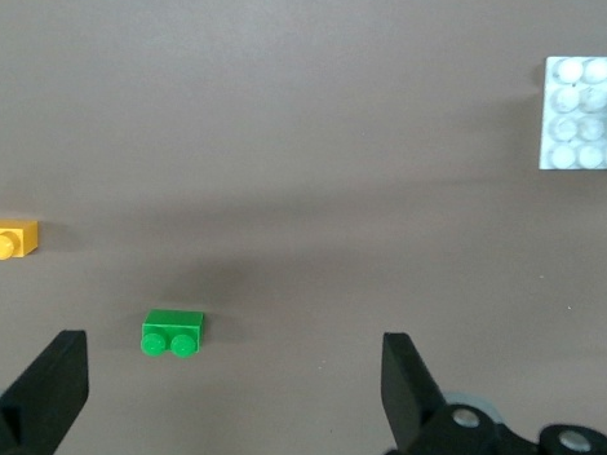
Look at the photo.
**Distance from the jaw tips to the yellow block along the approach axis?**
34.7 cm.

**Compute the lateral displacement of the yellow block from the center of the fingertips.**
Left by 26.4 cm.

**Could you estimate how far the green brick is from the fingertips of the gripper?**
41.3 cm.

